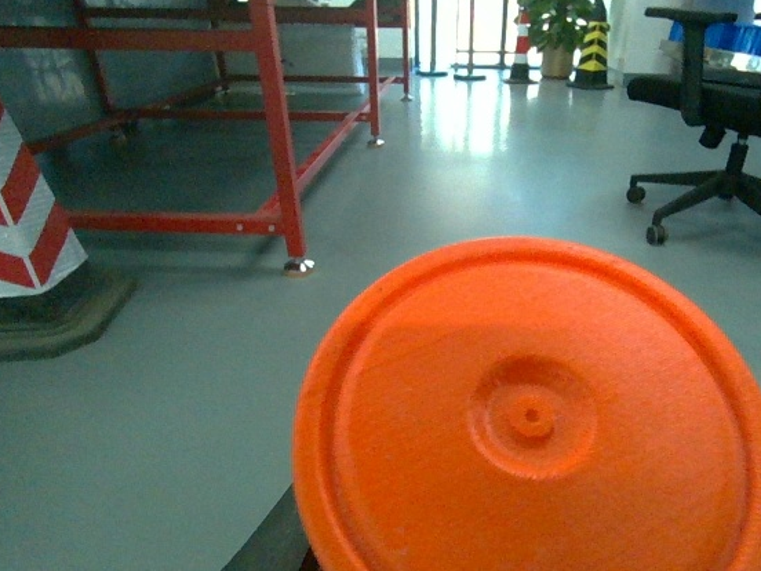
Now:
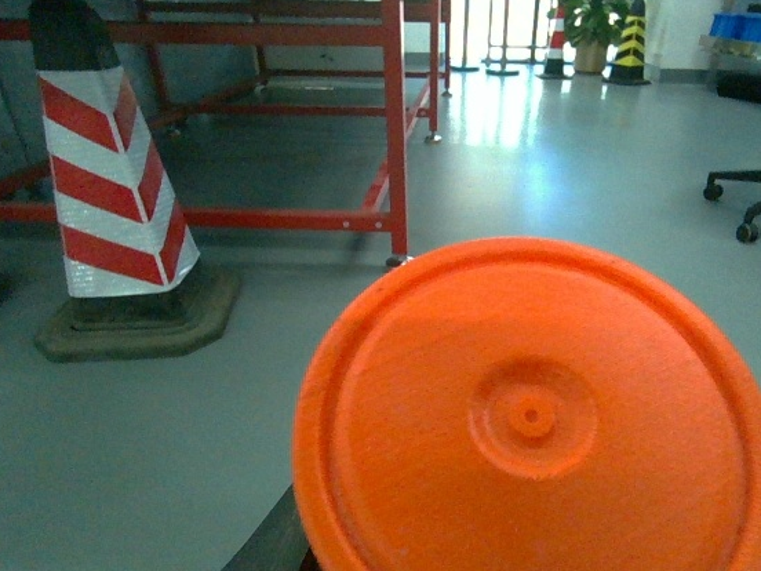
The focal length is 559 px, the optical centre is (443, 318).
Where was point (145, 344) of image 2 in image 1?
[14, 345]
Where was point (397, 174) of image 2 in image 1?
[287, 177]
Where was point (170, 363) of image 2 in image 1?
[38, 364]
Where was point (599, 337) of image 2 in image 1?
moved
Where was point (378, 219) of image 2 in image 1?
[272, 223]
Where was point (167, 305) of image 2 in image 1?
[39, 307]
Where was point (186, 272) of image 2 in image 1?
[66, 275]
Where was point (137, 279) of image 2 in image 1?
[5, 281]
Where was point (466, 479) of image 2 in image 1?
moved
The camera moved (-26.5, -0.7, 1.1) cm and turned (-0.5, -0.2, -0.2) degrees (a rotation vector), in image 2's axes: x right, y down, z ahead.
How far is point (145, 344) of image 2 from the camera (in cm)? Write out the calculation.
Match in image 1: (14, 345)
Lens distortion: small
Without the rotation = (14, 345) rotated by (0.5, 0.2, 0.2) degrees = (17, 339)
Disparity in x = 17 - 145 = -128 px
Pixels from centre = 17 - 443 = -426 px
Depth = (focal length · move right - pixels from centre · move ahead) / disparity = (559 · (-26.5) - (-426) · 1.1) / (-128) = (-14813.5 - (-468.6)) / (-128) = -14344.9 / (-128) = 112.1 cm
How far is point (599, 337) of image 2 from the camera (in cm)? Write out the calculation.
Match in image 1: it moved, so can't triangulate
Estimated depth ≈ 6.3 cm
